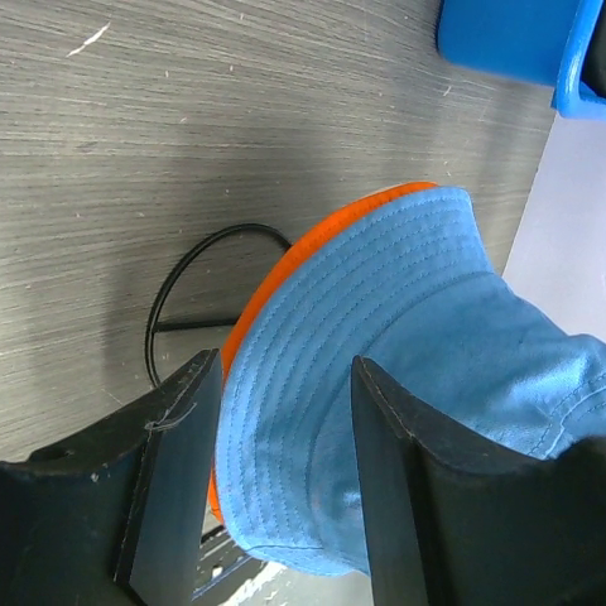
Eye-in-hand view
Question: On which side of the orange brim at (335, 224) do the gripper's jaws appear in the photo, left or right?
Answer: Left

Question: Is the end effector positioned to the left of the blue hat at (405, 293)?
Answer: Yep

